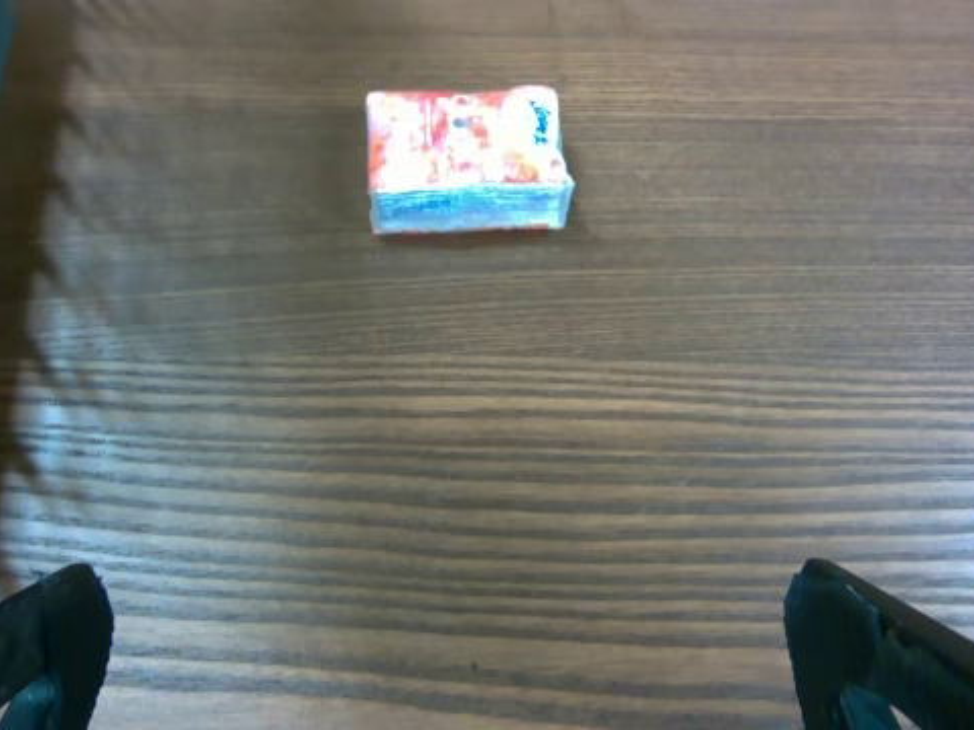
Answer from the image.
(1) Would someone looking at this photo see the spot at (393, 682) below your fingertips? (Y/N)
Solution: Y.
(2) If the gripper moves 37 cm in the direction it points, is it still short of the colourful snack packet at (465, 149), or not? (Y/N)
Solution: N.
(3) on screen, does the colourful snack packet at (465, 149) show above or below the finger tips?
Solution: Above.
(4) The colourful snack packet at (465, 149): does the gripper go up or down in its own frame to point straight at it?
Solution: Up.
